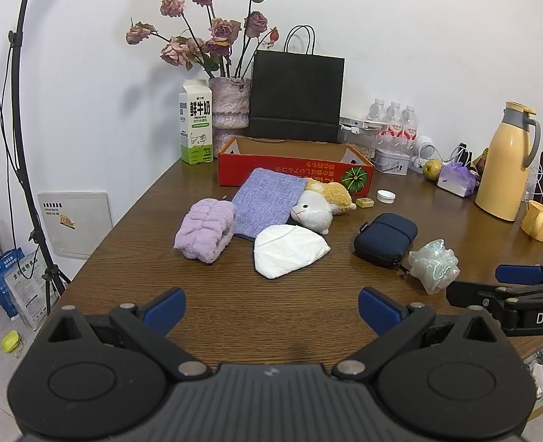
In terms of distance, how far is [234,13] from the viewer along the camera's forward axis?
661 mm

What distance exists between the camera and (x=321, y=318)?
0.25 metres

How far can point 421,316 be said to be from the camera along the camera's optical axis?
0.271 feet

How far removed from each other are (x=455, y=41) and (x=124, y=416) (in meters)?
1.20

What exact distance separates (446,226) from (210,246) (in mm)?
447

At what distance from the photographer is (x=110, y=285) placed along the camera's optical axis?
26.6 centimetres

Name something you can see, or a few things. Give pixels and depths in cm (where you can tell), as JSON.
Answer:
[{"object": "milk carton", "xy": [196, 122], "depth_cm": 66.6}, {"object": "purple knitted cloth", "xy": [269, 203], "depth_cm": 41.0}, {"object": "crumpled clear plastic bag", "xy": [435, 264]}, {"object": "tin", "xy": [391, 161], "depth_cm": 75.7}, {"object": "open red cardboard box", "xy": [292, 168]}, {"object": "wooden table", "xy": [238, 308], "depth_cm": 26.2}]

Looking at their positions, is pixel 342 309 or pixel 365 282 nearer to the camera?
pixel 342 309

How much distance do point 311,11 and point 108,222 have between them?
1.07 m

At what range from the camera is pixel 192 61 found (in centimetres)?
59.9

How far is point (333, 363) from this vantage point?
20.6cm

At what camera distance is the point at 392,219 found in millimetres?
405

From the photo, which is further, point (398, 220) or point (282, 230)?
point (398, 220)

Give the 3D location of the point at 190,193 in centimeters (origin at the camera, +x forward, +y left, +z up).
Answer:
(52.5, 16.2, 5.5)

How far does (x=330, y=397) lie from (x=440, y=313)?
0.927ft

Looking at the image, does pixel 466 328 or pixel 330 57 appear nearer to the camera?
pixel 466 328

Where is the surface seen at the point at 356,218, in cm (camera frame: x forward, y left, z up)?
(46.2, -14.9, 0.5)

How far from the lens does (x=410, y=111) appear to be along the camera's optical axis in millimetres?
787
